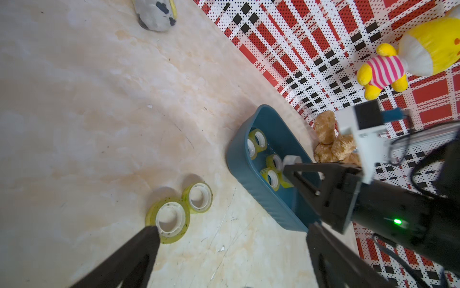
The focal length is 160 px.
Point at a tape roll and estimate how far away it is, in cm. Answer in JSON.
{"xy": [168, 214], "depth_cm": 20.5}
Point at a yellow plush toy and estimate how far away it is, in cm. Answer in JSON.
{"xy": [420, 48], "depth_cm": 34.9}
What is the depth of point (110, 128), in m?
0.192
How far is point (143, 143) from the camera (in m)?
0.212
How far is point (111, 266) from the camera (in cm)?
6.3
